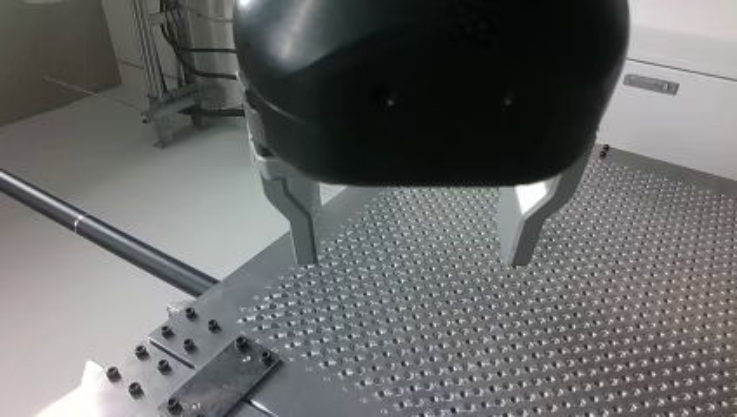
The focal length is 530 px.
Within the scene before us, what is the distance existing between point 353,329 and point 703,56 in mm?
1090

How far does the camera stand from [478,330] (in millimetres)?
533

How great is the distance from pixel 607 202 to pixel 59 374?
1408 mm

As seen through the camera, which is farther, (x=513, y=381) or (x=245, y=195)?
(x=245, y=195)

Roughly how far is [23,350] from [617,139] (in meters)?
1.686

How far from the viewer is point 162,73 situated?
2348 millimetres

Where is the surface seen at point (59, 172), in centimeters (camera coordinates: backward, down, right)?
(-214.8, -21.1, -127.4)

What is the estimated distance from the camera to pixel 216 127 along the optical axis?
2.570m

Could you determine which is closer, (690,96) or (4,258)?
(690,96)

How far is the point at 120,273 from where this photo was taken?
174.5cm

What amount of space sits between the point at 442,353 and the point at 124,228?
167.1 centimetres

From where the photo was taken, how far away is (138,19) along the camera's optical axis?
2.190m

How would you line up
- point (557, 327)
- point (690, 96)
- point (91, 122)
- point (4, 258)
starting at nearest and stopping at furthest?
point (557, 327) < point (690, 96) < point (4, 258) < point (91, 122)

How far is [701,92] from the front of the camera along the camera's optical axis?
1.186 metres

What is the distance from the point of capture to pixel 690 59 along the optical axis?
1179mm

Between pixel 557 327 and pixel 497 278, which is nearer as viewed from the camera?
pixel 557 327

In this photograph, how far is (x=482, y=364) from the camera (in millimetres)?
498

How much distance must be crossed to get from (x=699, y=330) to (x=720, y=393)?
0.269 feet

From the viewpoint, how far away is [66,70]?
8.154ft

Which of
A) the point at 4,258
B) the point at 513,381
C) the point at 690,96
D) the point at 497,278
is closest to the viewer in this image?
the point at 513,381

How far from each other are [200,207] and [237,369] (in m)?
1.637

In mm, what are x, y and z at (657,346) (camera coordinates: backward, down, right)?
(-530, 122, 283)

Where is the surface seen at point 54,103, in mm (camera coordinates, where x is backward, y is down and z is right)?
(-2505, -575, -1512)
